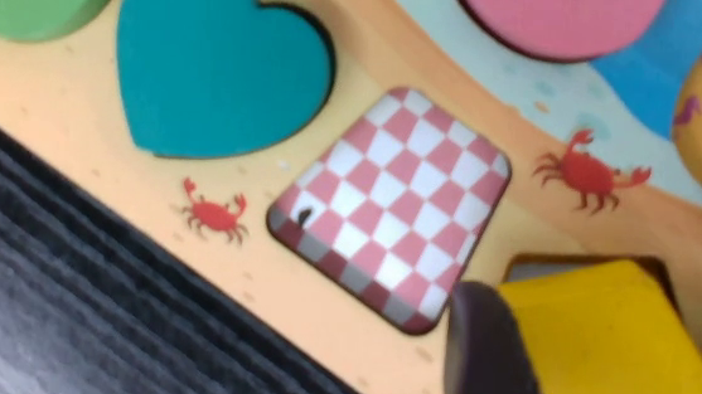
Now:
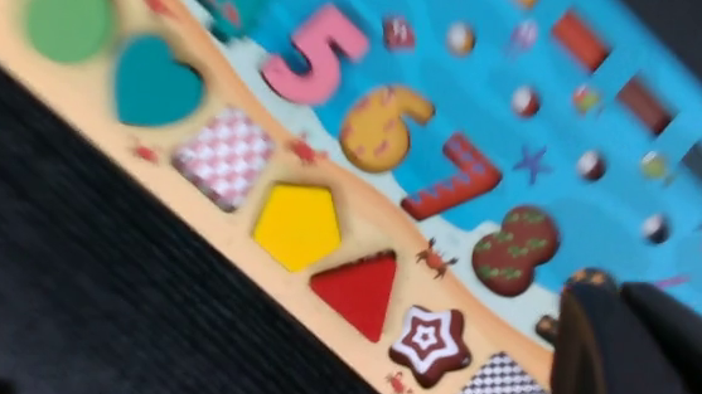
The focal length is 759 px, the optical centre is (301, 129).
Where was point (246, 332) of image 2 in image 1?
out of view
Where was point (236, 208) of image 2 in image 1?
[429, 319]
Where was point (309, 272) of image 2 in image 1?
out of view
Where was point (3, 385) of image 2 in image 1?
out of view
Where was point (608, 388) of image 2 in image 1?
on the gripper
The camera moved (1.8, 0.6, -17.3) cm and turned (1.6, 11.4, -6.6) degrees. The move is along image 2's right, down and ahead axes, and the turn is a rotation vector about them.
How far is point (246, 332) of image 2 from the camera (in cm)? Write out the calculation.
Match in image 1: out of view, so can't triangulate
Depth by eye ≈ 31.1 cm
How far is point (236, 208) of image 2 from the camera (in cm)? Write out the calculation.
Match in image 1: (429, 319)
Lens distortion: small
Without the rotation = (429, 319) rotated by (-1.6, -11.4, 6.6) degrees = (254, 344)
Parallax in y = 344 - 208 = 136 px
Pixels from centre = 344 - 129 = 215 px
Depth = (focal length * move down - pixels from centre * move ahead) / parallax = (759 * 0.6 - 215 * (-17.3)) / 136 = (455.4 - (-3719.5)) / 136 = 4174.9 / 136 = 30.7 cm
